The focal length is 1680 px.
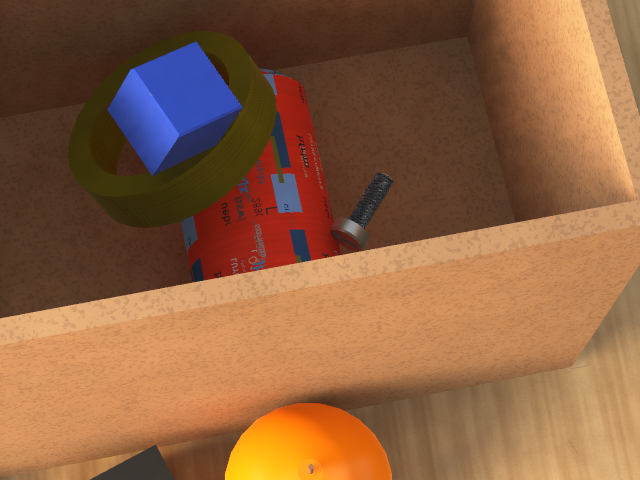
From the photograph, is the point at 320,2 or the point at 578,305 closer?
the point at 578,305

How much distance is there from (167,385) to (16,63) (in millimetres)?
202

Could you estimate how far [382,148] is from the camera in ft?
2.91

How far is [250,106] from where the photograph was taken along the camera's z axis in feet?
2.49

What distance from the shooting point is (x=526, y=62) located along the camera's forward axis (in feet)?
2.58

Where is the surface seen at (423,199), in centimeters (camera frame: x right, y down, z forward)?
(5.4, -2.1, 87.9)

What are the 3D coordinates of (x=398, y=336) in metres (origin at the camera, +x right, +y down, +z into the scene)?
(0.034, 0.042, 0.728)

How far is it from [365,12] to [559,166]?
0.15 meters

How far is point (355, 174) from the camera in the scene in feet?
2.89

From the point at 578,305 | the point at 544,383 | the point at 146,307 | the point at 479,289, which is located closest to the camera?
the point at 146,307

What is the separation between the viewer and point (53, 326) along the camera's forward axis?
24.61 inches

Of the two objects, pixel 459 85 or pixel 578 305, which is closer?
pixel 578 305

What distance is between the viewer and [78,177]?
0.78 m

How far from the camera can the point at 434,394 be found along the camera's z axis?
847mm

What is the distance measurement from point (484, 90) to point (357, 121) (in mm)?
69

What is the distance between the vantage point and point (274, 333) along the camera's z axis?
0.68m

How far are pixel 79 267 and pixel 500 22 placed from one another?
0.810 feet
